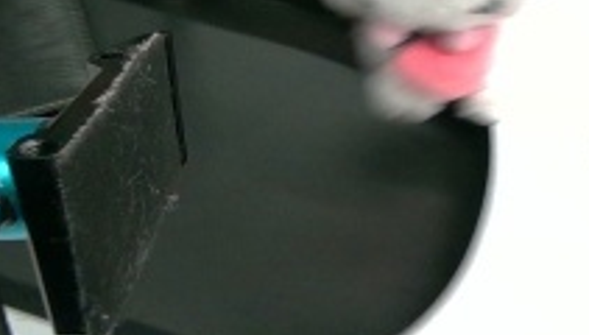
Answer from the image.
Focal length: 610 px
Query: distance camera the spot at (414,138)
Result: Relative to the camera, the spot at (414,138) sits at a depth of 0.236 metres.
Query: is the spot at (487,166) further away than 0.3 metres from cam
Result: No
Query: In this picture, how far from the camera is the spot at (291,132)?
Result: From the lens, the spot at (291,132) is about 0.239 metres away.
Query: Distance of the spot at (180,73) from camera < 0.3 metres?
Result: Yes
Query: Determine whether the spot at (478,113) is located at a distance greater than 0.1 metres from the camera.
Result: Yes
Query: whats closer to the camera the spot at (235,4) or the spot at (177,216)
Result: Between the spot at (235,4) and the spot at (177,216), the one more in the foreground is the spot at (177,216).
